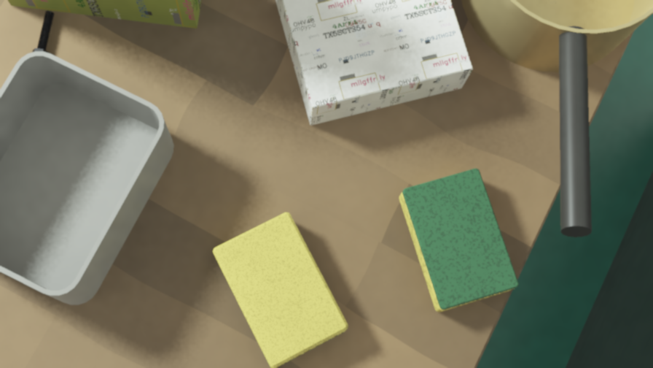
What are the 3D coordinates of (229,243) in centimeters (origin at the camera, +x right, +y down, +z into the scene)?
(-7.8, 4.8, 73.0)

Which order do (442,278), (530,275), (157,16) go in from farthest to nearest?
(530,275), (157,16), (442,278)

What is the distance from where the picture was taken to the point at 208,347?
738mm

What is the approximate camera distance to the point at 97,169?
76.4 cm

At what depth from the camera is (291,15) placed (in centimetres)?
75.5

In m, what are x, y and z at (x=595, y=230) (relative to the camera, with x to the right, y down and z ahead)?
(0.453, 0.078, 1.521)

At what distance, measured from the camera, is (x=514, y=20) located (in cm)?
74.1

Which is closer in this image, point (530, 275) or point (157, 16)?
point (157, 16)

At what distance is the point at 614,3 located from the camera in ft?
2.704

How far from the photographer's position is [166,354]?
735mm

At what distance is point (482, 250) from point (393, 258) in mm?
75

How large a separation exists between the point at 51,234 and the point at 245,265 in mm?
166

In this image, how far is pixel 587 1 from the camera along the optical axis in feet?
2.700

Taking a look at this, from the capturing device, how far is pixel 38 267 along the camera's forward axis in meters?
0.743

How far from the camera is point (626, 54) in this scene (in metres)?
1.598

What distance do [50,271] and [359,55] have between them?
0.311 metres

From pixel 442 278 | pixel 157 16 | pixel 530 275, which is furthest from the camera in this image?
pixel 530 275

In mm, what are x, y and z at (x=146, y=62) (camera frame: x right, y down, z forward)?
(-158, -106, 792)

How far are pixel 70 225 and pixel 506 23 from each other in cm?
40.1

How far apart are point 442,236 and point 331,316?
4.40 inches

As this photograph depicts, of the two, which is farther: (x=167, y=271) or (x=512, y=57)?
(x=512, y=57)

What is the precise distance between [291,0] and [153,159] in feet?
0.581
